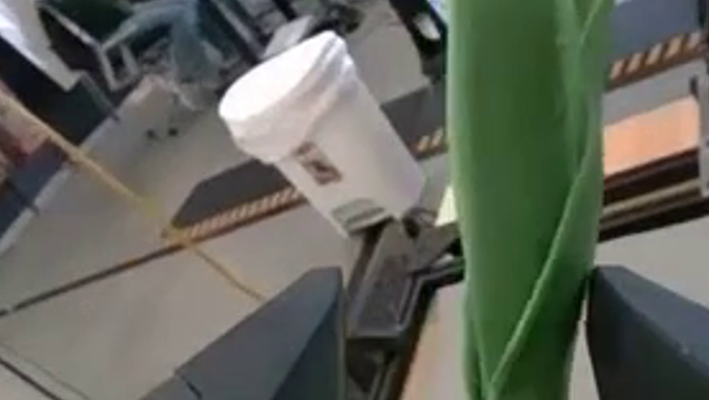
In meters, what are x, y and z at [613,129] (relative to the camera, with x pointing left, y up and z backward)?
(-0.267, 0.073, -0.843)

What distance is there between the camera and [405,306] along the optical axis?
31.84 inches

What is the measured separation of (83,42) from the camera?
15.815 ft

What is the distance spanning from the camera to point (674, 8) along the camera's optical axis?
2.71 metres

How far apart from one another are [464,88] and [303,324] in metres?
0.04

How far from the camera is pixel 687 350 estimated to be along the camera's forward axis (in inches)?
3.07

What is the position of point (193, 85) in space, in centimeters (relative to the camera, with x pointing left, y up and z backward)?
(98.4, 70.2, -513.8)

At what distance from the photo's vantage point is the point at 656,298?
0.300 feet

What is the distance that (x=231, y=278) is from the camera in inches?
132.08

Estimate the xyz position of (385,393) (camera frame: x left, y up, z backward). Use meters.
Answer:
(-0.028, -0.171, -0.742)

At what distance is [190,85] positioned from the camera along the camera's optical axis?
5.14m

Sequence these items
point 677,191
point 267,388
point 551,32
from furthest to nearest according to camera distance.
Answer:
point 677,191 > point 551,32 > point 267,388

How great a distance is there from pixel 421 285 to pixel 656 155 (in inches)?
10.14

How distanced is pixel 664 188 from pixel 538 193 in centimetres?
65.2

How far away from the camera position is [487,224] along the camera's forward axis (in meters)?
0.12

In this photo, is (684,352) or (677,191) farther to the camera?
(677,191)

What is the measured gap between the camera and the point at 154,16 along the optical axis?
478.5cm

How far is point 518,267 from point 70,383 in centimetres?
381.1

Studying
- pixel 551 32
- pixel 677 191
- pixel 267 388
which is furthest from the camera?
pixel 677 191

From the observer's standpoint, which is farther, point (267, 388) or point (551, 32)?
point (551, 32)

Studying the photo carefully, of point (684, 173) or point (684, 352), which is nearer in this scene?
point (684, 352)

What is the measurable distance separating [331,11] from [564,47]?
471.0 cm

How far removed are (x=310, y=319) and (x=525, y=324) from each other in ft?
0.13
